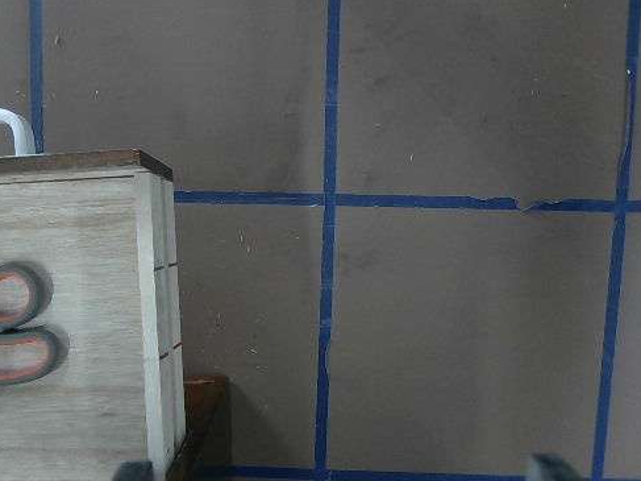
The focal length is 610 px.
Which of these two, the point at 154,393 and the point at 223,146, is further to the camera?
the point at 223,146

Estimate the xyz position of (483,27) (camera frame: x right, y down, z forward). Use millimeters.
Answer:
(129, -169, 495)

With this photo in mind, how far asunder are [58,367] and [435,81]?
0.35m

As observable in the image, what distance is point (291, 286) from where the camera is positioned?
0.51m

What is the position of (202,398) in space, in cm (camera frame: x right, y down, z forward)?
(-9.3, 12.4, 47.3)

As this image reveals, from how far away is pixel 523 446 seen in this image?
1.737 feet

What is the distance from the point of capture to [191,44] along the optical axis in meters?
0.49

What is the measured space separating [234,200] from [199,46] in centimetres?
12.7

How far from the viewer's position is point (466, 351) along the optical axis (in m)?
0.52

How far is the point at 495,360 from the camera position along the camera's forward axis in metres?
0.52

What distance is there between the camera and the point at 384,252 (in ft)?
1.68

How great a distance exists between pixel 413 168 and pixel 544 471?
0.39 m

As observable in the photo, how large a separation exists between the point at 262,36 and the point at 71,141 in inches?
7.06

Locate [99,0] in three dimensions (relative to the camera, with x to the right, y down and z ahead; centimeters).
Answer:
(-17.8, -19.3, 48.8)

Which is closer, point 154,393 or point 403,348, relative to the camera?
point 154,393

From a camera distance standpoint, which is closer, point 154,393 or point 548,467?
point 548,467

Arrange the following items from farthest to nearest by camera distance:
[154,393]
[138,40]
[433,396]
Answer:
1. [433,396]
2. [138,40]
3. [154,393]

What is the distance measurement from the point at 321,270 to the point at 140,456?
0.672 ft

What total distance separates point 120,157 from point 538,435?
16.32 inches

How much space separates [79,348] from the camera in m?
0.39

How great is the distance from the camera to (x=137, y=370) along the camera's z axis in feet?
1.28

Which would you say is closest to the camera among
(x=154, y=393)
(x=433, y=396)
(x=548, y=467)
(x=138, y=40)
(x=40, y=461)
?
(x=548, y=467)

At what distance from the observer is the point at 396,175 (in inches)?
19.90
